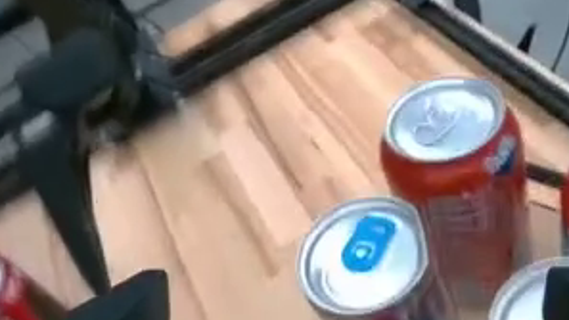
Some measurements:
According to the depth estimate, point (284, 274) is 0.587 metres from the camera.
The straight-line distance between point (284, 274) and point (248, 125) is 0.229 metres.
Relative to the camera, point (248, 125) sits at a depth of 0.754 metres.
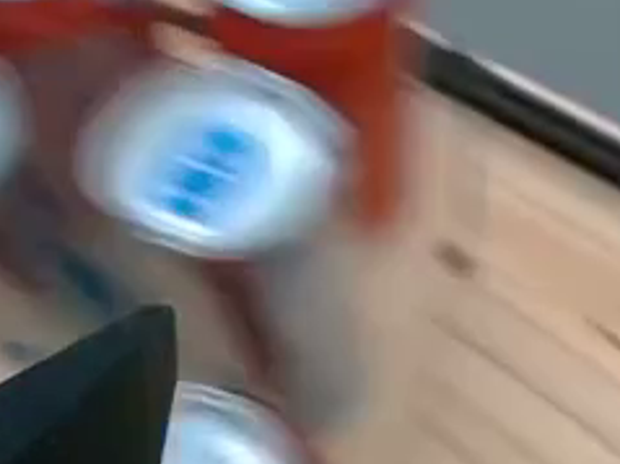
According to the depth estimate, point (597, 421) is 0.426 metres from the camera.
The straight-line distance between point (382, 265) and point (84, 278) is 0.261 metres.
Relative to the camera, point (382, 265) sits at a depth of 0.485 metres.
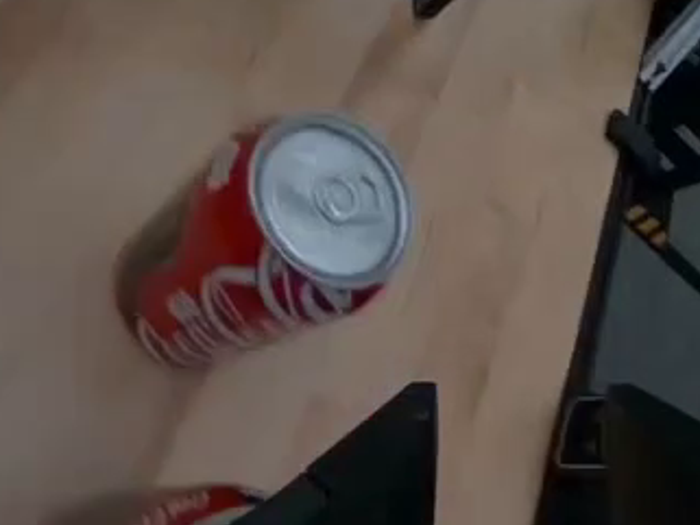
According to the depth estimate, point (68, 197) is 0.299 metres from the camera.
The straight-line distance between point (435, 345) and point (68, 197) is 0.184 metres.
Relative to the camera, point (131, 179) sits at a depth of 0.313 metres.
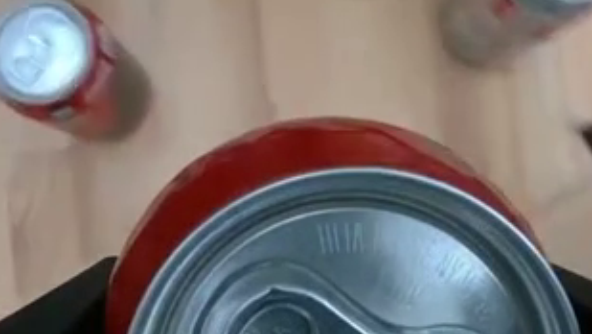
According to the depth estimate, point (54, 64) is 0.299 metres from the camera.
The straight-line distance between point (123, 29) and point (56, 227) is 0.142 metres.
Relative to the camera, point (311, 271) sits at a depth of 0.073 metres.
